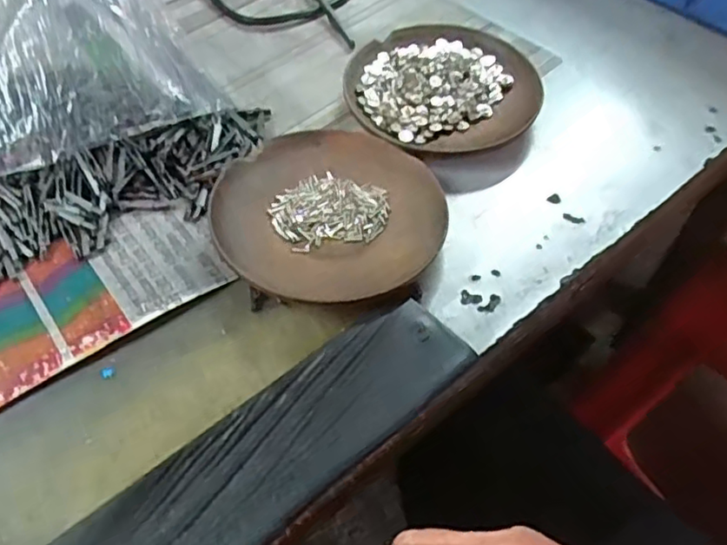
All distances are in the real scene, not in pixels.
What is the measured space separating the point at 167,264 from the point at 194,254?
0.046 feet

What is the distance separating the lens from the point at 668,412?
0.871 meters

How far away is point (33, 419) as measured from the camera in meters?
0.274

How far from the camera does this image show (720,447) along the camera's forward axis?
2.709 feet

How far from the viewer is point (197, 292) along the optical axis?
0.309m

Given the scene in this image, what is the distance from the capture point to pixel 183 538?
0.237 meters

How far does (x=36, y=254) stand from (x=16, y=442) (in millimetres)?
99

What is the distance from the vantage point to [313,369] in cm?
27.7

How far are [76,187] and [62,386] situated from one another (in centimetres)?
11.3

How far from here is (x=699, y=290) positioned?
1.787ft

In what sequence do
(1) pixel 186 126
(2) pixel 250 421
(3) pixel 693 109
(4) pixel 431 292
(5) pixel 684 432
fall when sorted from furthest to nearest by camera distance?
(5) pixel 684 432
(3) pixel 693 109
(1) pixel 186 126
(4) pixel 431 292
(2) pixel 250 421

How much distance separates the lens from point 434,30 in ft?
1.378

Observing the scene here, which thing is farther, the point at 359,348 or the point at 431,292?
the point at 431,292

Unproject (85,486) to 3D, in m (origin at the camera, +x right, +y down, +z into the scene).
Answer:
(-0.111, 0.086, 0.258)

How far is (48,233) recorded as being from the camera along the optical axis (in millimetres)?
329

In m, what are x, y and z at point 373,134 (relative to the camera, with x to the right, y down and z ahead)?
(0.006, -0.077, 0.361)

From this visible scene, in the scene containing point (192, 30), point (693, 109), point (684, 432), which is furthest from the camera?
point (684, 432)

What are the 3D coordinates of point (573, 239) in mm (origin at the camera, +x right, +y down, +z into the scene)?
(109, -17, 334)

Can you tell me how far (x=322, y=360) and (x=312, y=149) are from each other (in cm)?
13.2

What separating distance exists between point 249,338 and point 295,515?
0.282 ft

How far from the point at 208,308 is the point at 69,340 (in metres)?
0.063
